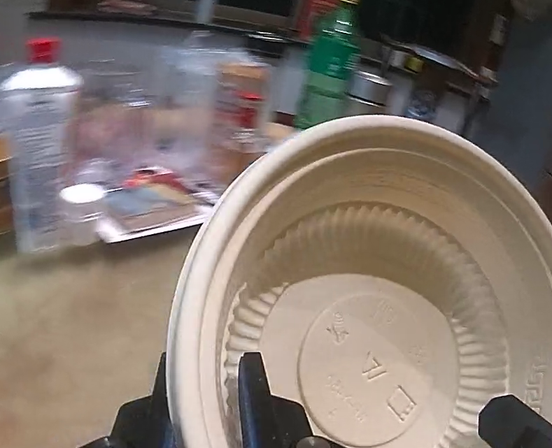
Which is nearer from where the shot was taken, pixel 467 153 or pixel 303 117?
pixel 467 153

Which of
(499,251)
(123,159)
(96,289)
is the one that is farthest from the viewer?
(123,159)

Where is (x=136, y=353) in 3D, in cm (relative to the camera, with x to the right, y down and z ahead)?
(-10.9, 10.4, 31.9)

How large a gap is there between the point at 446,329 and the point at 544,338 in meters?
0.040

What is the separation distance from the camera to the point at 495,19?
1.547 m

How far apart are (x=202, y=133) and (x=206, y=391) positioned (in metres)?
0.438

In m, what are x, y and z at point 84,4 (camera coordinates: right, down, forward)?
(-0.655, -0.811, 1.300)

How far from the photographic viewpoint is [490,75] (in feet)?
5.427

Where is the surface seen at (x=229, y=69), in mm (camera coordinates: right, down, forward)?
(-50, -180, 476)

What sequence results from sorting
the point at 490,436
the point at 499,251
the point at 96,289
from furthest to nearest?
the point at 96,289 > the point at 499,251 > the point at 490,436

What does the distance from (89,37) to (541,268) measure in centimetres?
154.5

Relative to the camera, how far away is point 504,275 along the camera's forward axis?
0.476 ft

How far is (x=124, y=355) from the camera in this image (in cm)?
31.4

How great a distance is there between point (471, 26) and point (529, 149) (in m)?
0.657

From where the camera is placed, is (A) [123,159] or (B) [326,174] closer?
(B) [326,174]

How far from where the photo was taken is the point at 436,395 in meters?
0.142

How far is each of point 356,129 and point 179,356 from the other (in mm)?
80

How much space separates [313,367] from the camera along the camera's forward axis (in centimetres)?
13.3

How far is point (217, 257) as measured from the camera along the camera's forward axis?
0.098m

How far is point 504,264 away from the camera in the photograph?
0.144 metres

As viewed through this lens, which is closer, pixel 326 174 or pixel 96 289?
pixel 326 174

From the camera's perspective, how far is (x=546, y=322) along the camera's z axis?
13.2 centimetres

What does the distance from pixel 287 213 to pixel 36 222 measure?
0.963 ft
